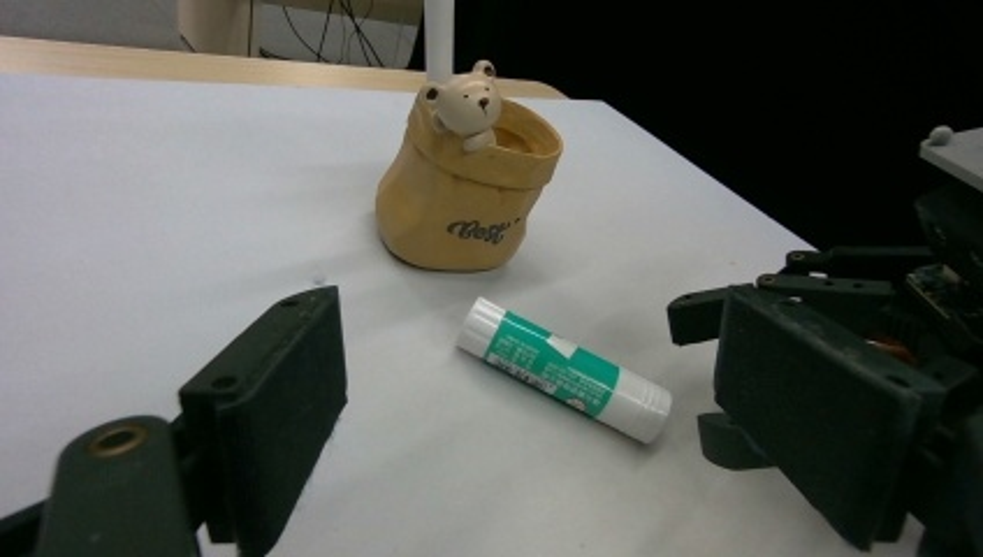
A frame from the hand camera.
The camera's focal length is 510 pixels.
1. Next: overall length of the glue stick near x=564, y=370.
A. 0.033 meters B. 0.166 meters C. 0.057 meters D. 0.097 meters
D
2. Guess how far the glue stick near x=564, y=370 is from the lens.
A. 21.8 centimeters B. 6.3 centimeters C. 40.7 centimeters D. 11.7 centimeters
A
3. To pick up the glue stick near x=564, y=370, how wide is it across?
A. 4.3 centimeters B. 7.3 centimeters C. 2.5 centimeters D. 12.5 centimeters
C
